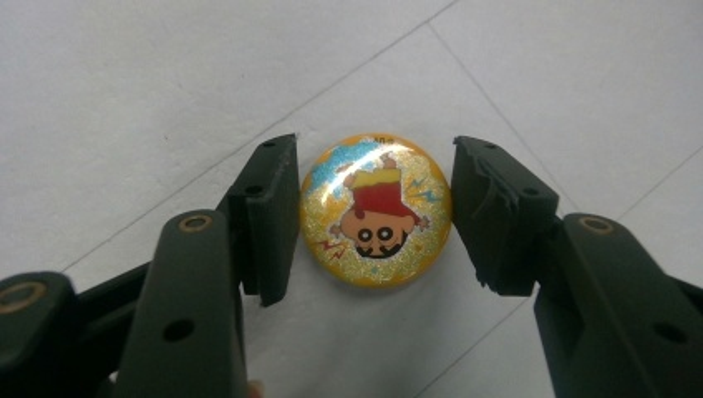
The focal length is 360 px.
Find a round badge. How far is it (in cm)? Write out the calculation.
Location: (377, 196)
Edges: (375, 133), (375, 286)
Span in the image = 286 - 133 = 153 px
Real span ≈ 4.0 cm
Distance = focal length * real span / span in the image = 360 * 4.0 / 153 = 9.4 cm
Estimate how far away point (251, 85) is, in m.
0.116
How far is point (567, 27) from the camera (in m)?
0.128
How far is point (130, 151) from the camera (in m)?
0.110
